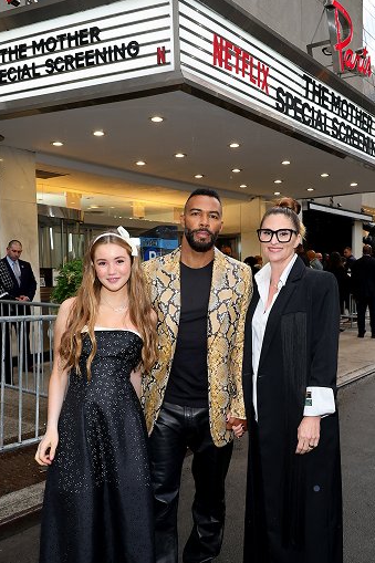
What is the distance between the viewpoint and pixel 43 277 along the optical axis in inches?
430

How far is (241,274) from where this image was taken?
2856 millimetres

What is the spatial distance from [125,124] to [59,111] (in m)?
1.20

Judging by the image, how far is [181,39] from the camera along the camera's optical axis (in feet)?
22.3

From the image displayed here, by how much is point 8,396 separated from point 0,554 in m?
3.78

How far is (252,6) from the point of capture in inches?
564

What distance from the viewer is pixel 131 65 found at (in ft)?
22.7

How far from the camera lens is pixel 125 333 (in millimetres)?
2563

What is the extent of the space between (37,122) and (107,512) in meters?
7.06

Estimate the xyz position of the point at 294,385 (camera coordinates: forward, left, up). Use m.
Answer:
(2.50, -0.49, -0.48)

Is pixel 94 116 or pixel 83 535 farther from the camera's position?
pixel 94 116

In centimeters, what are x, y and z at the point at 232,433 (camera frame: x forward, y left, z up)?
(289, -24, -80)

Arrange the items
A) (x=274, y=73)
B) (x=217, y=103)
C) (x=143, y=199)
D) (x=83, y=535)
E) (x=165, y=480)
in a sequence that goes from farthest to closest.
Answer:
(x=143, y=199), (x=274, y=73), (x=217, y=103), (x=165, y=480), (x=83, y=535)

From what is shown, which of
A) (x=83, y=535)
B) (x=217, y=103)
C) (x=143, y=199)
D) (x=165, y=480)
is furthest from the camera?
(x=143, y=199)

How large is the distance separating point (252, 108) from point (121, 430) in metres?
6.53

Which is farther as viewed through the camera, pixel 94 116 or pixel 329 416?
pixel 94 116

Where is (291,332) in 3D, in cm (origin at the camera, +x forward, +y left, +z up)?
(252, -48, -23)

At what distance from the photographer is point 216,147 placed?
10438 millimetres

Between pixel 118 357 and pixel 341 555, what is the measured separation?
1388mm

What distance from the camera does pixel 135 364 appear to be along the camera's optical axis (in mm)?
2630

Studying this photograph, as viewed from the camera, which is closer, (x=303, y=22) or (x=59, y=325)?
(x=59, y=325)

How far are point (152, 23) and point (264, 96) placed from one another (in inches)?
96.4

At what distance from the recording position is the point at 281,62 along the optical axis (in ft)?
30.1
